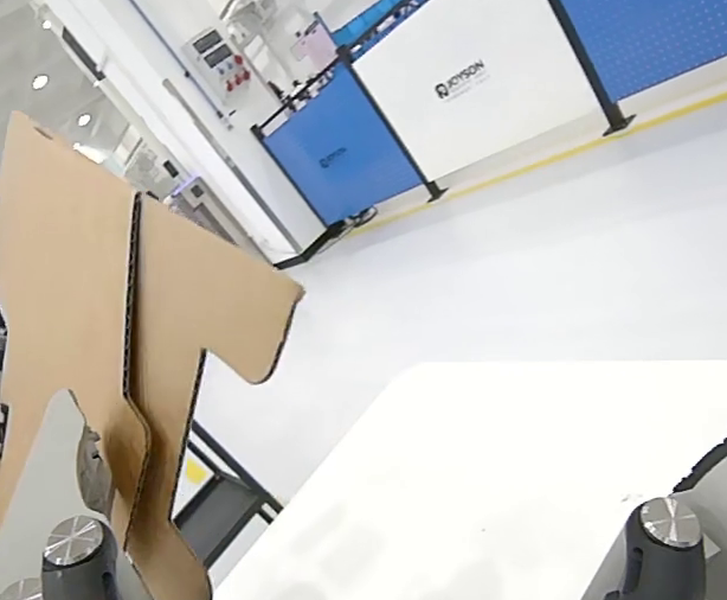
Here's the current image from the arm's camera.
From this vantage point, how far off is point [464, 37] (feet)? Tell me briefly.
10 ft.
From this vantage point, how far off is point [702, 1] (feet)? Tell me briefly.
8 ft.
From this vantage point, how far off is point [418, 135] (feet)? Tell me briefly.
13 ft.
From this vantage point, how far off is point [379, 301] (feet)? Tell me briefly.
10 ft.
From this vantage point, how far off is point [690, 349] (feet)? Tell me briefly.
5 ft.
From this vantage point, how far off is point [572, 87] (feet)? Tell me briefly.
10 ft.
